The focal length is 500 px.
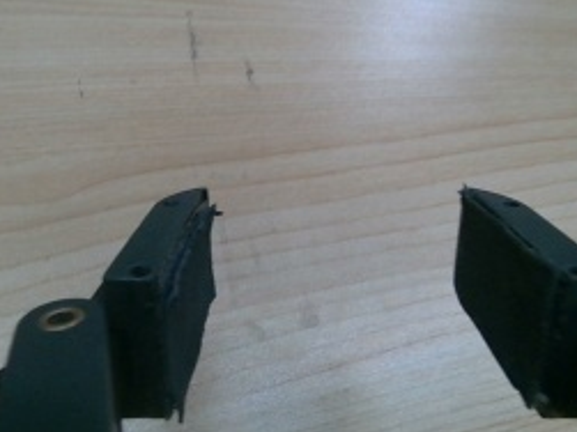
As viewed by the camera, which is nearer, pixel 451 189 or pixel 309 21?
pixel 451 189

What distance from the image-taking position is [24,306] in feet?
0.449

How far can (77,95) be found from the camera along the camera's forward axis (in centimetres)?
17.6

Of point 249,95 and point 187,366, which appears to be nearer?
point 187,366

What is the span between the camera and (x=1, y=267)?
141 mm

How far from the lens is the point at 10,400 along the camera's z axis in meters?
0.054

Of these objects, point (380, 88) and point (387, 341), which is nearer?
point (387, 341)

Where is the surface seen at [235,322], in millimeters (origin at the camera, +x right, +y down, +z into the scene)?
(-15, 30, 144)

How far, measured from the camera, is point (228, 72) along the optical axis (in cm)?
19.3

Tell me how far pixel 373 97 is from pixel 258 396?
122 millimetres

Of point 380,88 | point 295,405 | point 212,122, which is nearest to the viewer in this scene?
point 295,405

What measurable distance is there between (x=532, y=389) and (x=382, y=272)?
83 millimetres

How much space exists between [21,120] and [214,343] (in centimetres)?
10.2

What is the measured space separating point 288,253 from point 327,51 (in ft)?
0.319

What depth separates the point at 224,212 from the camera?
16.1 centimetres

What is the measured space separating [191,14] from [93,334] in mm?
177

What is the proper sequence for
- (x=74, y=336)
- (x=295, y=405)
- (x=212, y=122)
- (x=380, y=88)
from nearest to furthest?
1. (x=74, y=336)
2. (x=295, y=405)
3. (x=212, y=122)
4. (x=380, y=88)

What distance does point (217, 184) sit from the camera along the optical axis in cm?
16.7

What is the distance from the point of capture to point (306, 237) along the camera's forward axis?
162 mm

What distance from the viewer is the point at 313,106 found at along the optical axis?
191 millimetres

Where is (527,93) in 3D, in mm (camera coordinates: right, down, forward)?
(103, -53, 215)

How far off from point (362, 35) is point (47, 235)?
0.498 ft

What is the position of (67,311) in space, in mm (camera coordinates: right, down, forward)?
(-30, 13, 68)
